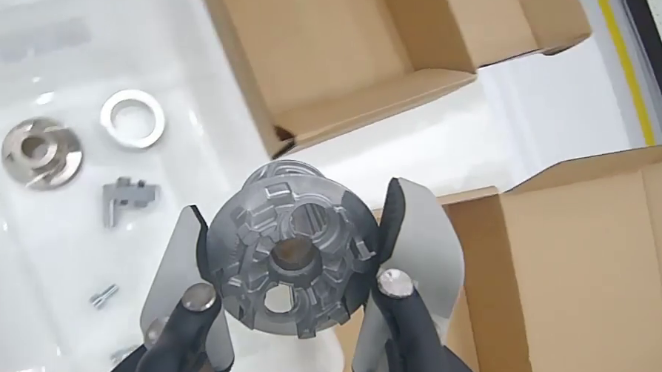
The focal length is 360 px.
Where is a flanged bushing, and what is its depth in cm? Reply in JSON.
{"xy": [42, 151], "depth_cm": 26.7}
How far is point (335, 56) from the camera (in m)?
0.373
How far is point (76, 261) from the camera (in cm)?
27.6
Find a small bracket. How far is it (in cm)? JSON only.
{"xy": [129, 201], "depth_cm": 29.2}
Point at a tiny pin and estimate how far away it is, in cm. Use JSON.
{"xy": [103, 296], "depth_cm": 27.8}
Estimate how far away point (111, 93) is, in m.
0.295
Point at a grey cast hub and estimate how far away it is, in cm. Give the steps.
Position in the image: (288, 263)
Endpoints: (236, 317), (350, 191)
Size in the image = √((350 - 236)² + (317 - 191)²) = 170 px
Real size ≈ 5.4 cm
Depth = focal length × real size / size in the image = 360 × 5.4 / 170 = 11.4 cm
